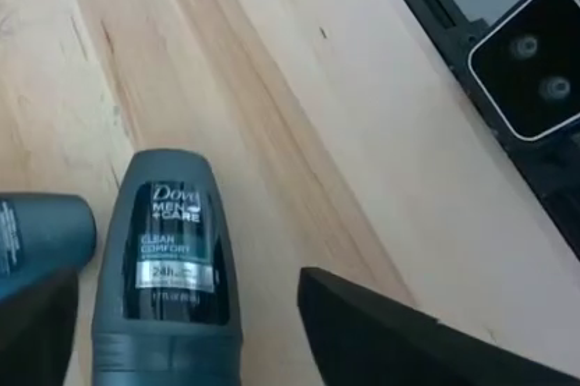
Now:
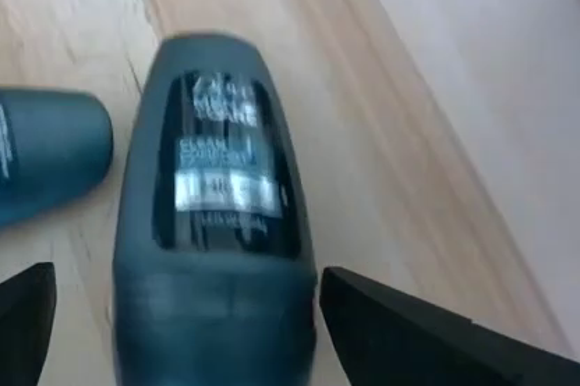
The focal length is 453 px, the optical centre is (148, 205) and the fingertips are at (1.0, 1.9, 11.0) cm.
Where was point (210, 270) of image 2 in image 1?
[164, 333]
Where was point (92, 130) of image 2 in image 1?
[80, 223]
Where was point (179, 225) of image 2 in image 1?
[142, 299]
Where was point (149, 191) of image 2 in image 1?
[120, 273]
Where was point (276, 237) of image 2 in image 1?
[211, 308]
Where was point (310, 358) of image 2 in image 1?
out of view
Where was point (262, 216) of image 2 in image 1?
[201, 292]
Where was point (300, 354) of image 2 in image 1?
out of view
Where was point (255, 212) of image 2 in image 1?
[196, 289]
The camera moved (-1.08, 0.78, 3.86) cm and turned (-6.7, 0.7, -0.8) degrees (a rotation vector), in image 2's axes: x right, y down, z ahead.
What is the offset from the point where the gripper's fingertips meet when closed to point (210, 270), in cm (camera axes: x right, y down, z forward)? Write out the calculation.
Same point in image 1: (164, 333)
Lens distortion: small
Without the rotation = (164, 333) rotated by (6.7, -0.7, 0.8) degrees = (157, 278)
Disparity in x = 157 - 210 = -53 px
Pixels from centre = 157 - 148 = 9 px
Depth = (focal length * move right - pixels from centre * move ahead) / disparity = (453 * (-1.08) - 9 * 3.86) / (-53) = (-489.24 - 34.74) / (-53) = -523.98 / (-53) = 9.9 cm
Right of the camera = (x - centre x) * depth / focal length = (210 - 148) * 9.9 / 453 = 1.4 cm
Down from the camera = (y - centre y) * depth / focal length = (270 - 205) * 9.9 / 453 = 1.4 cm
From the fingertips = (right, down, depth) - fingertips = (1.4, 1.4, 9.9) - (1.0, 1.9, 11.0) = (0.4, -0.5, -1.1) cm
Between the fingers? yes
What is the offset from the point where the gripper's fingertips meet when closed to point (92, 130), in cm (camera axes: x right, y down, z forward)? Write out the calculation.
Same point in image 1: (80, 223)
Lens distortion: small
Without the rotation = (80, 223) rotated by (6.7, -0.7, 0.8) degrees = (74, 169)
Disparity in y = 169 - 130 = 39 px
Pixels from centre = 169 - 205 = -36 px
Depth = (focal length * move down - pixels from centre * move ahead) / disparity = (453 * 0.78 - (-36) * 3.86) / 39 = (353.34 - (-138.96)) / 39 = 492.3 / 39 = 12.6 cm
Right of the camera = (x - centre x) * depth / focal length = (92 - 148) * 12.6 / 453 = -1.6 cm
Down from the camera = (y - centre y) * depth / focal length = (130 - 205) * 12.6 / 453 = -2.1 cm
From the fingertips = (right, down, depth) - fingertips = (-1.6, -2.1, 12.6) - (1.0, 1.9, 11.0) = (-2.6, -4.0, 1.6) cm
Between the fingers? no
